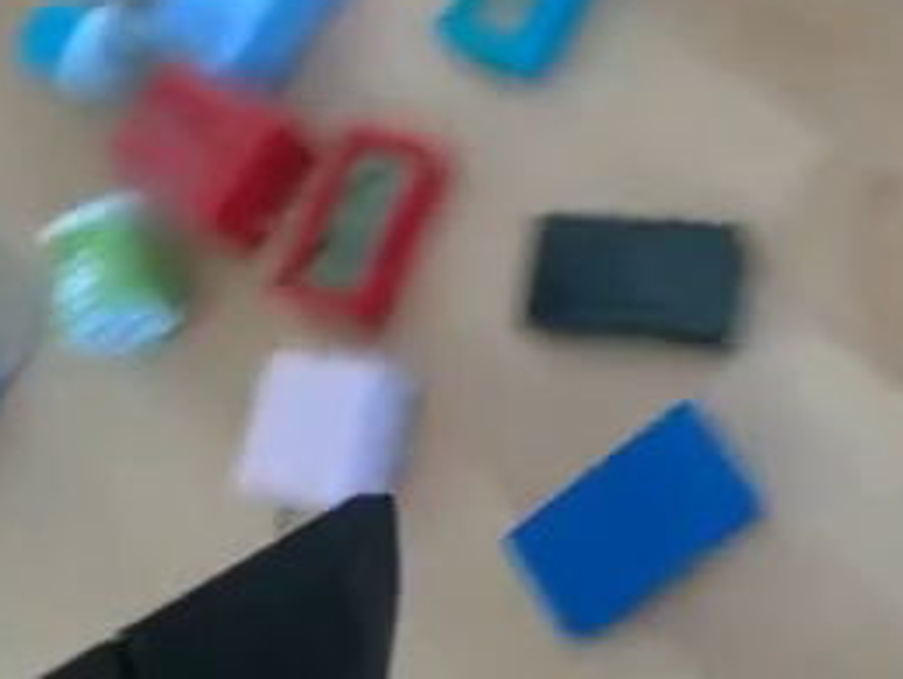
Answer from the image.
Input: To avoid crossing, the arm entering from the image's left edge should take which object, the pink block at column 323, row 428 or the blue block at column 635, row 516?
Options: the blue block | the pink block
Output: the pink block
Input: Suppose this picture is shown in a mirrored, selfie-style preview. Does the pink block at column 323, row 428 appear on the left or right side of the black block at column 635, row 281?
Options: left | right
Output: right
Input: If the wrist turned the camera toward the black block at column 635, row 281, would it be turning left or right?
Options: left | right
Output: right
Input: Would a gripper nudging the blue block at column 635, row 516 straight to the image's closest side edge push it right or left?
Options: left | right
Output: right
